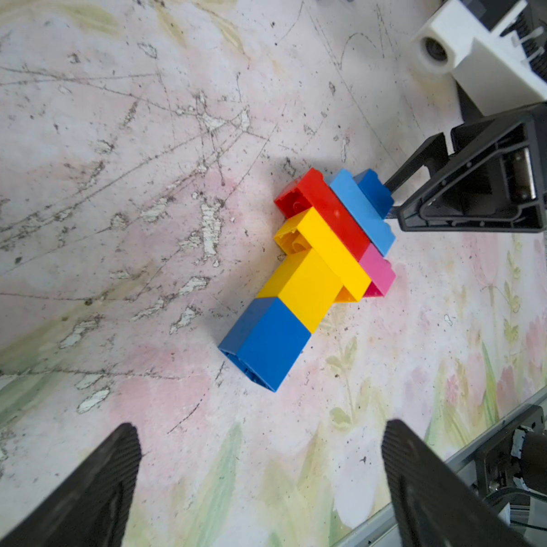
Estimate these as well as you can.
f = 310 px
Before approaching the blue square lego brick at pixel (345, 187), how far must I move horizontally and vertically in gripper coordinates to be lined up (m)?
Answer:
0.057 m to the right and 0.039 m up.
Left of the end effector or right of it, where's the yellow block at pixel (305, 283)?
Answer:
Right.
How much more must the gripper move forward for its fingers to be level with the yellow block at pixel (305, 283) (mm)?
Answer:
100 mm.
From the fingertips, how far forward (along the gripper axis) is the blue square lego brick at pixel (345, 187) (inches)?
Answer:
5.8 in.
